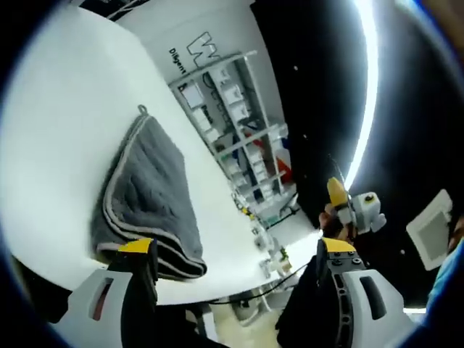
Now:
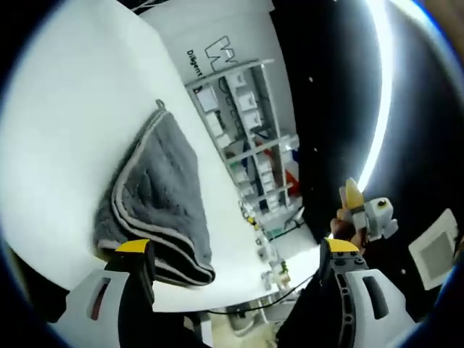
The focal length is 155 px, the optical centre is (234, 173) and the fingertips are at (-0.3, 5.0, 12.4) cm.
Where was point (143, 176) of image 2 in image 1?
[128, 184]
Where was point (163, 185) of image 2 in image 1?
[148, 190]
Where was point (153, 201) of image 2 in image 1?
[141, 205]
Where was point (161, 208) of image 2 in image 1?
[148, 211]
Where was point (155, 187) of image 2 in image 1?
[141, 192]
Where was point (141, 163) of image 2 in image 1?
[125, 172]
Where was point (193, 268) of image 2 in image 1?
[185, 262]
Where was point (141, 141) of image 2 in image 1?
[125, 150]
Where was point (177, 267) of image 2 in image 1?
[171, 263]
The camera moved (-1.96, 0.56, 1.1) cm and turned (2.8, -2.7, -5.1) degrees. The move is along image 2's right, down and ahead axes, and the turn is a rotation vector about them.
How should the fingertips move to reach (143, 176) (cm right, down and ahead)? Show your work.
In image 1: (128, 184)
Lens distortion: too large to triangulate
Depth by eye ≈ 13.4 cm
Right of the camera ≈ -9.1 cm
Down from the camera ≈ 0.3 cm
Offset = (right, down, depth) - fingertips = (-9.1, 0.3, 13.4) - (-0.3, 5.0, 12.4) = (-8.8, -4.7, 1.0) cm
Between the fingers? no
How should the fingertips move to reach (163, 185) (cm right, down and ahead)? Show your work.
In image 1: (148, 190)
Lens distortion: too large to triangulate
Depth by eye ≈ 15.6 cm
Right of the camera ≈ -7.8 cm
Down from the camera ≈ 1.3 cm
Offset = (right, down, depth) - fingertips = (-7.8, 1.3, 15.6) - (-0.3, 5.0, 12.4) = (-7.5, -3.7, 3.2) cm
Between the fingers? no
